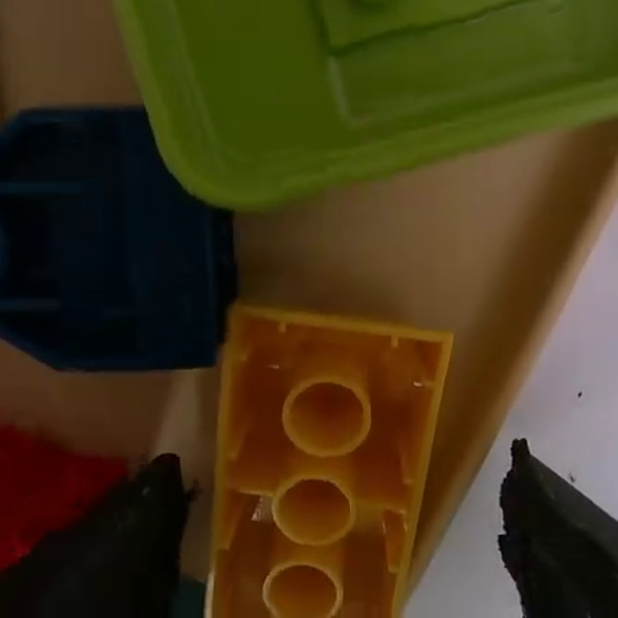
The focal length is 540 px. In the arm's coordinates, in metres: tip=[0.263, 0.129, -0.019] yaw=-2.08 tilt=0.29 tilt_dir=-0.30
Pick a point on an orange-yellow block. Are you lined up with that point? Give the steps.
Orange-yellow block: pixel (329, 431)
Where the gripper would land: (341, 486)
Offset right in the picture ≈ -0.001 m
Offset up in the picture ≈ 0.017 m
Picture right, in the arm's axes = (cos(yaw), sin(yaw)) = (cos(-2.08), sin(-2.08)) = (-0.487, -0.873)
Picture up, in the arm's axes = (-sin(yaw), cos(yaw)) = (0.873, -0.487)
Move = offset right × picture right + offset up × picture up = -0.001 × (-0.487, -0.873) + 0.017 × (0.873, -0.487) = (0.015, -0.007) m
Goal = tip + move = (0.263, 0.129) + (0.015, -0.007) = (0.278, 0.122) m
Distance to move = √(0.015² + (-0.007)²) = 0.017 m
Lined up (within 0.02 m)? 0.017 < 0.02, so yes
